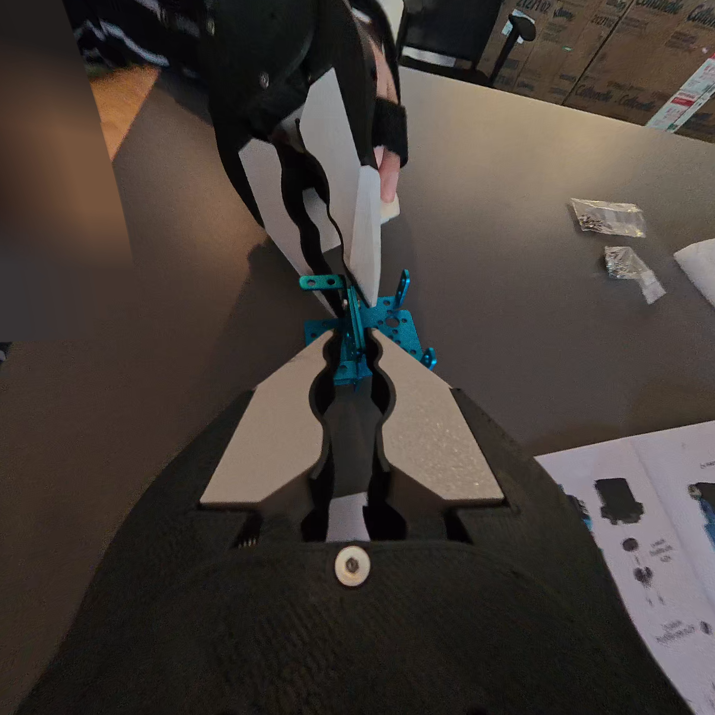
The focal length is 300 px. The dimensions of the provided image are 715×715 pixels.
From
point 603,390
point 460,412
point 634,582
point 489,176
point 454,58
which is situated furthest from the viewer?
point 454,58

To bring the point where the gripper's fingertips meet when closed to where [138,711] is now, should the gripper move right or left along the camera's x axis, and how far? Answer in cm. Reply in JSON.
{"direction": "left", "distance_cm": 2.5}

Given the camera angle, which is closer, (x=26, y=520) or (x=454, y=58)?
(x=26, y=520)

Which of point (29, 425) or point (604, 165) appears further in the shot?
point (604, 165)

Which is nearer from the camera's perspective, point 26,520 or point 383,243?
point 26,520

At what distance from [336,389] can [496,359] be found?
109 millimetres

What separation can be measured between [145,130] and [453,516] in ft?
1.034

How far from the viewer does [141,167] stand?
0.210 metres

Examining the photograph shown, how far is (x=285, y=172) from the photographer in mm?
151

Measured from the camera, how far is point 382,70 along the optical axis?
5.98 inches

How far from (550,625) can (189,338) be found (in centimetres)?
18.2

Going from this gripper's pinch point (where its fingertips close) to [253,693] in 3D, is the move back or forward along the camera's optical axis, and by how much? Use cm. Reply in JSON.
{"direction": "back", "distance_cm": 11.5}

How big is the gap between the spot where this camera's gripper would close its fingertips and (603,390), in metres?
0.181

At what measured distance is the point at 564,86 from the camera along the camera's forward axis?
6.720ft

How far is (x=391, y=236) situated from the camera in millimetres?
226

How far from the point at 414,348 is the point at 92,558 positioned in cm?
16.9

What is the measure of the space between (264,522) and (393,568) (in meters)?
0.026

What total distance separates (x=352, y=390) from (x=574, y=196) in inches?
11.68

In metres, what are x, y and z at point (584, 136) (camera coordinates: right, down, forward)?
(0.255, -0.249, 0.337)

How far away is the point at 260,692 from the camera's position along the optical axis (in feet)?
0.125

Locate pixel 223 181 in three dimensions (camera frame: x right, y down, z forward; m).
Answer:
(-0.098, -0.128, 0.218)

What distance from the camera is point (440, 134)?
28.9cm

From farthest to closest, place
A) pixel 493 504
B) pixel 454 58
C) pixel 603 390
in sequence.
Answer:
pixel 454 58 > pixel 603 390 > pixel 493 504

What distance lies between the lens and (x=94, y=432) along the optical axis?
142 millimetres

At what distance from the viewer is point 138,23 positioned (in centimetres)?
23.5

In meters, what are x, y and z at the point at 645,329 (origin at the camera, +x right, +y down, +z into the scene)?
(0.225, -0.022, 0.235)

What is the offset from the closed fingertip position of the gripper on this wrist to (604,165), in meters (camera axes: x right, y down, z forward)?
(0.265, -0.192, 0.166)
